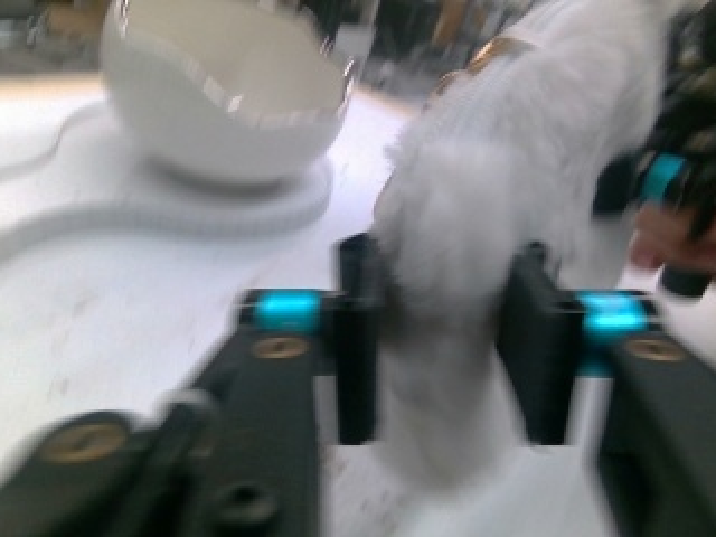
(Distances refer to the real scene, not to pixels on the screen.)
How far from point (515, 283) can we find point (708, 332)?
1.113 feet

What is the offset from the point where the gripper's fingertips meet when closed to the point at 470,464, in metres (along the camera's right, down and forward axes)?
(0.011, 0.043, 0.011)

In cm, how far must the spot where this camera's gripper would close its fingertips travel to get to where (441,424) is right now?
3.0

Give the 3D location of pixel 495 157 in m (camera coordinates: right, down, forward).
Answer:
(0.031, -0.025, 0.106)

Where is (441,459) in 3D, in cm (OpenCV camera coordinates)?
(2.1, 4.8, 12.1)

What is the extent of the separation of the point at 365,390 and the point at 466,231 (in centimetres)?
3.8

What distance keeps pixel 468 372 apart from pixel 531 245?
33mm

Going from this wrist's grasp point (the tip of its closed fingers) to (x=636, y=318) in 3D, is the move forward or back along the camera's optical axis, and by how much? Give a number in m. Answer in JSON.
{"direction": "back", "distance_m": 0.033}

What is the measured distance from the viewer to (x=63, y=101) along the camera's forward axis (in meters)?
0.35

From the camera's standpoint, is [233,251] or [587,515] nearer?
[587,515]

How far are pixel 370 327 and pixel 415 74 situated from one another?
3.79m

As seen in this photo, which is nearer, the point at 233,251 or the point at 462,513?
the point at 462,513

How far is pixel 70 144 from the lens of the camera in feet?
0.98

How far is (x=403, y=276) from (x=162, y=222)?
0.651 feet

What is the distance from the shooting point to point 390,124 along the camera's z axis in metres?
0.53

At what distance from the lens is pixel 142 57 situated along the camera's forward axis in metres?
0.23

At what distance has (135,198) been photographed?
0.27m

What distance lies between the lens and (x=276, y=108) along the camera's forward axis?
13.29 inches

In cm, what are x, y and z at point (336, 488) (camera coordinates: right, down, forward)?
(-0.7, 7.9, 17.4)

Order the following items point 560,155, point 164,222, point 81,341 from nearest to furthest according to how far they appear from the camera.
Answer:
point 560,155, point 81,341, point 164,222

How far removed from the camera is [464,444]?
0.12 metres

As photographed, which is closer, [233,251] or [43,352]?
[43,352]

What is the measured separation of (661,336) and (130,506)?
0.257 ft

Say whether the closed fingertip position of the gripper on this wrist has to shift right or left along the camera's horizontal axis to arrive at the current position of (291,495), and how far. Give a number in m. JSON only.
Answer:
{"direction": "left", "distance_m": 0.025}

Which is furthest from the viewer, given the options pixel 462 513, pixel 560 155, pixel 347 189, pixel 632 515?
pixel 347 189

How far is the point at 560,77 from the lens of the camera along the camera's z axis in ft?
0.36

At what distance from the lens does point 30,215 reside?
9.20 inches
